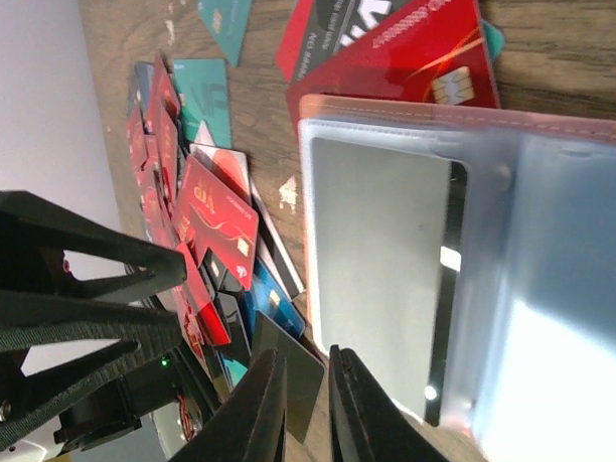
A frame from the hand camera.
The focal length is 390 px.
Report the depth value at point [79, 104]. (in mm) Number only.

593

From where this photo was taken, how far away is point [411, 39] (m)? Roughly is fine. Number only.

0.11

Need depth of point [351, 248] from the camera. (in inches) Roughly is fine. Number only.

5

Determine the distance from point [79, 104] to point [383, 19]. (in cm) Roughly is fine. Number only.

62

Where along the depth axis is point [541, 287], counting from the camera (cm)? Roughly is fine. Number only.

9

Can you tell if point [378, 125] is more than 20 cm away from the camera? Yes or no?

No.

